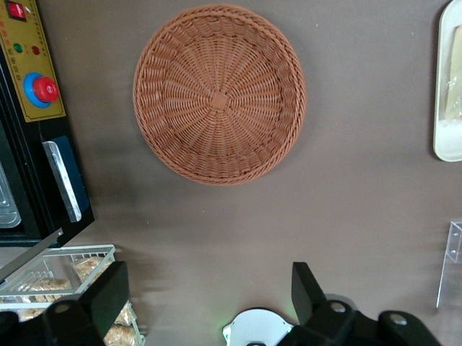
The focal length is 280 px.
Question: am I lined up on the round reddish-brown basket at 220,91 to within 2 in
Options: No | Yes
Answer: No

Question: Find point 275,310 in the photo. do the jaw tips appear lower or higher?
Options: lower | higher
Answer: higher

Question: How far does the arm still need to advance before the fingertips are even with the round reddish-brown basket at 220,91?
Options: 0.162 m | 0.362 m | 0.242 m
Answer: 0.362 m

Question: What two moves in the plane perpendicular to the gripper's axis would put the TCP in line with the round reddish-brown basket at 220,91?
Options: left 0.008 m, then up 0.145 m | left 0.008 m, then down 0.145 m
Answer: left 0.008 m, then up 0.145 m

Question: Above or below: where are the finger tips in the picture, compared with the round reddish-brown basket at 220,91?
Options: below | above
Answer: below

